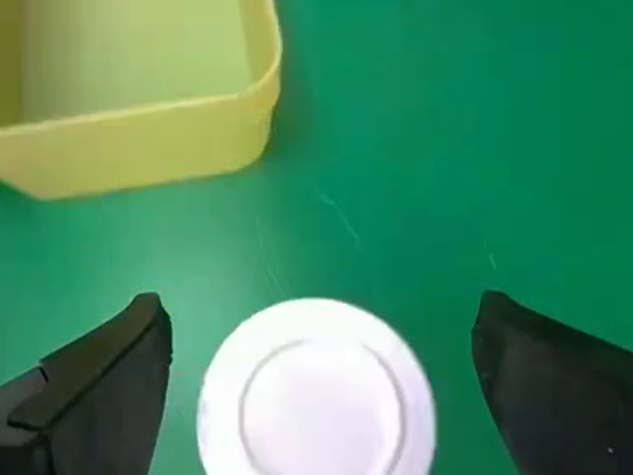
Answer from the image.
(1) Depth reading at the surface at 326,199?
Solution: 22.9 cm
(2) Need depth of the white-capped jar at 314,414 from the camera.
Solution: 9.4 cm
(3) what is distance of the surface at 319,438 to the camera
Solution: 9.3 cm
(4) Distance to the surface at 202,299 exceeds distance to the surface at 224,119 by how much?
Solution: 3.2 cm
